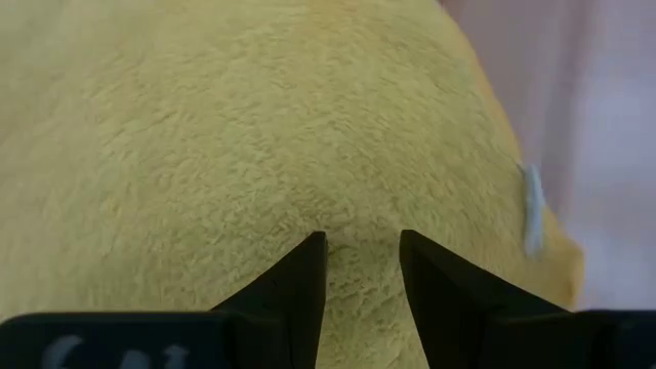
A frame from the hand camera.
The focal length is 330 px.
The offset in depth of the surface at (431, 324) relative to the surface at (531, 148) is -0.05 m.
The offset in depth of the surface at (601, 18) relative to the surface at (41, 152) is 0.04 m.
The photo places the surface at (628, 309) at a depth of 0.14 m.
